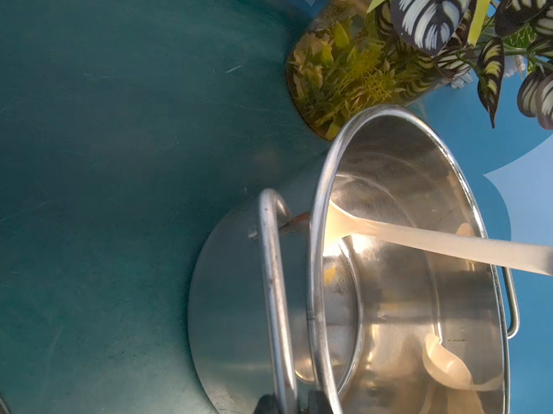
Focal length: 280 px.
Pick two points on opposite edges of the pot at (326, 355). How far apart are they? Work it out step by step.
Real size ≈ 28.1 cm
Edge pixels: (191, 285), (499, 285)
Size in the image = 499 - 191 = 308 px
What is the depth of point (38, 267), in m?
0.181
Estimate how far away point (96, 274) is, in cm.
20.0
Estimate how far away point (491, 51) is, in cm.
23.3
